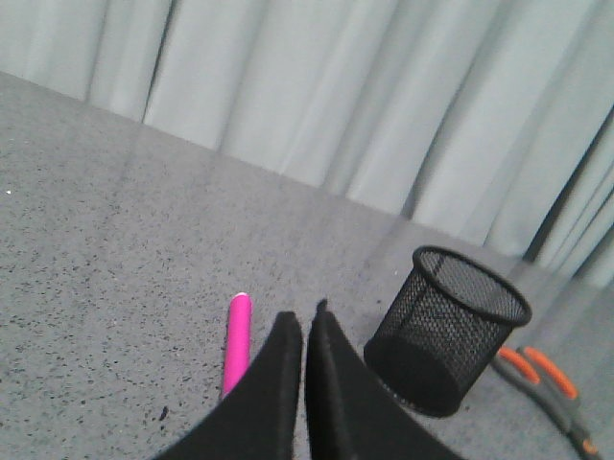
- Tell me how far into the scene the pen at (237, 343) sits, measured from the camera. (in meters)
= 0.310
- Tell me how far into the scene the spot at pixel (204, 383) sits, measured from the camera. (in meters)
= 0.287
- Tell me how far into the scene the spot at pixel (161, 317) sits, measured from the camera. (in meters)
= 0.323
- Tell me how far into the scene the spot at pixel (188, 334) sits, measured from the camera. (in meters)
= 0.318
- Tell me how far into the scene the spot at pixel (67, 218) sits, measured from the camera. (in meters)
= 0.378
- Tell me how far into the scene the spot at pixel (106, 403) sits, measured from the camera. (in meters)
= 0.249
